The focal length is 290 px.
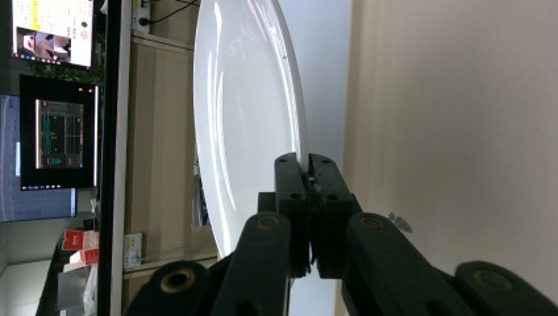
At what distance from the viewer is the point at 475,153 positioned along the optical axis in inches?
6.89

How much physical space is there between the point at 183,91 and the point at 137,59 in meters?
0.265

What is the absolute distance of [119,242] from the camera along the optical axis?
53.18 inches

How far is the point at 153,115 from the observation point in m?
1.467

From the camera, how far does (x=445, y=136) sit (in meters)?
0.190

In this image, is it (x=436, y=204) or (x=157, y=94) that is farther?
(x=157, y=94)

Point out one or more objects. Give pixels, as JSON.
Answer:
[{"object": "tray", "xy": [249, 113]}]

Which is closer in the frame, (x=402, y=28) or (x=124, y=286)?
(x=402, y=28)

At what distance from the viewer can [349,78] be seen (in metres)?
0.255

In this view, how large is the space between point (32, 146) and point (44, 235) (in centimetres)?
291.6

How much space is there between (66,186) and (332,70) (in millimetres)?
1809

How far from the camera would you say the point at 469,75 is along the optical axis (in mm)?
180

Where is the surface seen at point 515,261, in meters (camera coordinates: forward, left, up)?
(0.157, -0.131, -0.057)

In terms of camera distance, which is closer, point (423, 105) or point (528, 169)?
point (528, 169)

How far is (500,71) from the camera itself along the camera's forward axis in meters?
0.166

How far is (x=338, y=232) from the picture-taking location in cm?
8.0

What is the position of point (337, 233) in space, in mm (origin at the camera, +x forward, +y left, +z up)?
(80, -16, -21)
